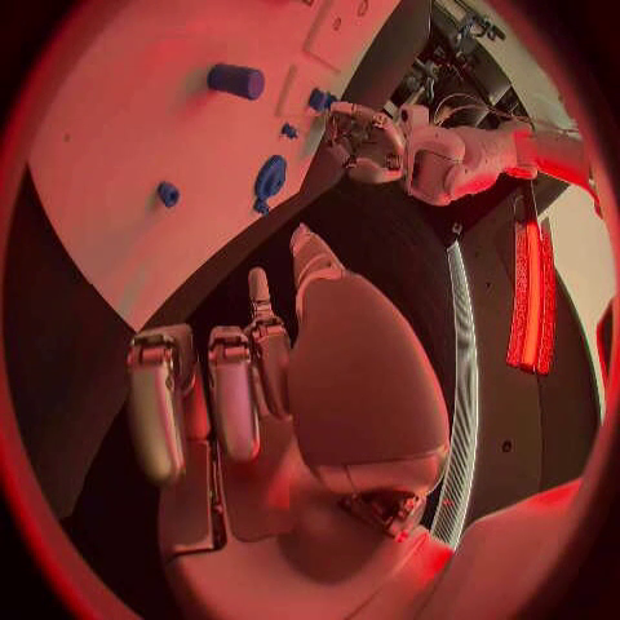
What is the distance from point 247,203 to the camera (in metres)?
0.24

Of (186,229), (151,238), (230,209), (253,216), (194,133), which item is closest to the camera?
(194,133)

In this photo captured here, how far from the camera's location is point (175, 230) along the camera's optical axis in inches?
5.57

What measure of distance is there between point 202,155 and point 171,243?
3.13 inches

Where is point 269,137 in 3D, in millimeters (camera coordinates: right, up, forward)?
(-43, 169, 174)

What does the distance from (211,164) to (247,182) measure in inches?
3.14

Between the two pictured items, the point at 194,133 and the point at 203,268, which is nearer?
the point at 194,133

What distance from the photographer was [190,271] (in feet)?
0.70

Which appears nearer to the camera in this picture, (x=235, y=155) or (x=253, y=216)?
(x=235, y=155)

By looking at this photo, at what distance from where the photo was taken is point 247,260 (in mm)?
408

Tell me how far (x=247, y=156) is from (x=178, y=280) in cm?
15.4

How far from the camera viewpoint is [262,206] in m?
0.26

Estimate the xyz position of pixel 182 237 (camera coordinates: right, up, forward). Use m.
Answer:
(-0.133, 0.063, 0.159)

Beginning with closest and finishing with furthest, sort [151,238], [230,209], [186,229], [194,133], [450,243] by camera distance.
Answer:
1. [194,133]
2. [151,238]
3. [186,229]
4. [230,209]
5. [450,243]

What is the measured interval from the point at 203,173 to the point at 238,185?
0.221 ft

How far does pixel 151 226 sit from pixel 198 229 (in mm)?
69

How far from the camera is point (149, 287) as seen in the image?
0.15 metres

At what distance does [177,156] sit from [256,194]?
15.4 cm

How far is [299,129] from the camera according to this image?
0.21 meters

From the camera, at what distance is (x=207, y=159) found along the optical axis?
121 mm

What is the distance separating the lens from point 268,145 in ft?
0.60

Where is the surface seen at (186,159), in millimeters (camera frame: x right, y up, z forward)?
(-93, 95, 100)

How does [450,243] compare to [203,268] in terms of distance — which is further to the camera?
[450,243]
